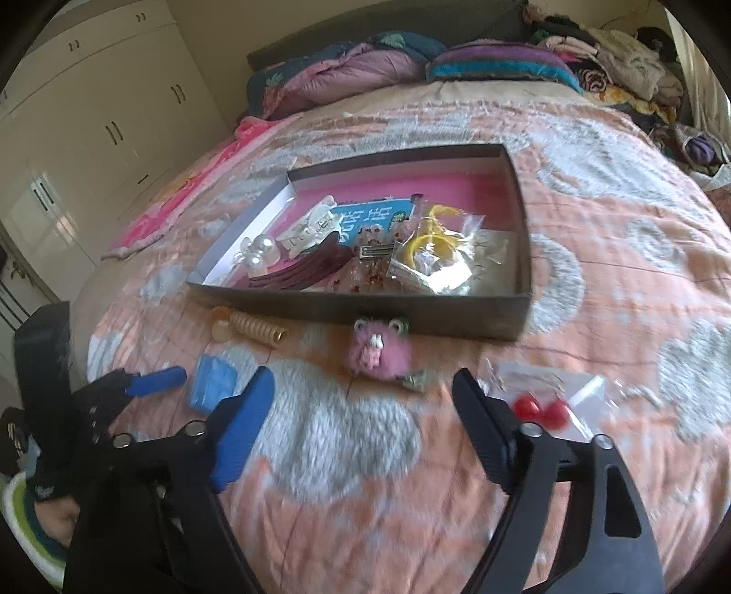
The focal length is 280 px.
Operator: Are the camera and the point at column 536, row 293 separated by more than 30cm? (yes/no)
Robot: No.
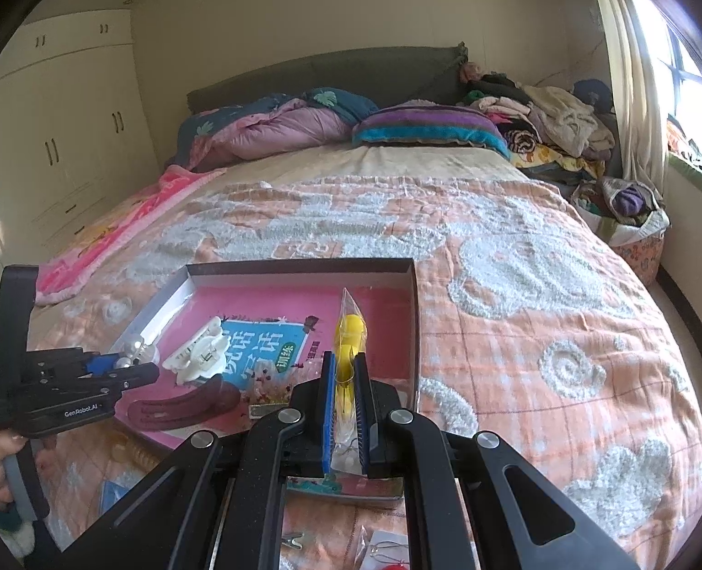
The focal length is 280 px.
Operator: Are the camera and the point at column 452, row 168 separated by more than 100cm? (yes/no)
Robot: No.
